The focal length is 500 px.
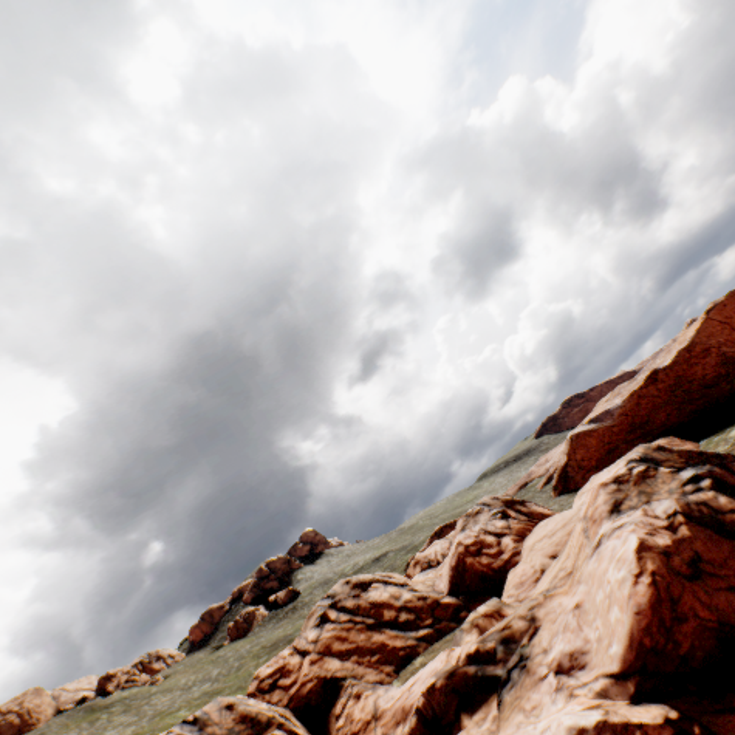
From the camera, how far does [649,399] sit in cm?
5221

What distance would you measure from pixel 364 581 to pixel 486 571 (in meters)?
10.7

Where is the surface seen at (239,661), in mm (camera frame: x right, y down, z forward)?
(-15973, 37321, 61927)

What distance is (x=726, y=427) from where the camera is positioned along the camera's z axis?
42.9 meters

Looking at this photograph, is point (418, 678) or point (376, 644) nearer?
point (418, 678)

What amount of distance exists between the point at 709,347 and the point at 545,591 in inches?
1553

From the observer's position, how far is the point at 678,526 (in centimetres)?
1827

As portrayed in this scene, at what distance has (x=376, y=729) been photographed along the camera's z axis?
2588 cm

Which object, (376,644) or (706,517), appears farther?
(376,644)

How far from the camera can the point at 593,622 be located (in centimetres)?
1890

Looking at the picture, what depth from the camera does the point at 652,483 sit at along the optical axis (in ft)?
71.7

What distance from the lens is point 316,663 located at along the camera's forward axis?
34.2 metres

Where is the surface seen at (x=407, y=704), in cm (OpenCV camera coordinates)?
(210, 1714, 2427)

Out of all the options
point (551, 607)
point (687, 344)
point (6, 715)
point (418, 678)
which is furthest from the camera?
point (6, 715)

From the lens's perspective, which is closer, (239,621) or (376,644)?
(376,644)

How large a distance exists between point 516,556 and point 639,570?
78.5ft

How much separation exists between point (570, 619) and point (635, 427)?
38984mm

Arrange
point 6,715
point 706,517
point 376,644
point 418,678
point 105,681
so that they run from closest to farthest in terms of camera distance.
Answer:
point 706,517 → point 418,678 → point 376,644 → point 6,715 → point 105,681

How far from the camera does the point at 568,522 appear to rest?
120 feet

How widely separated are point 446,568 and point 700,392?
111ft

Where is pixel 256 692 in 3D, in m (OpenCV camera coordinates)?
(-7.74, 23.05, 34.48)

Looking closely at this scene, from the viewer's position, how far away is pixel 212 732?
2667 centimetres

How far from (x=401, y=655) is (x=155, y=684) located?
51.8 metres
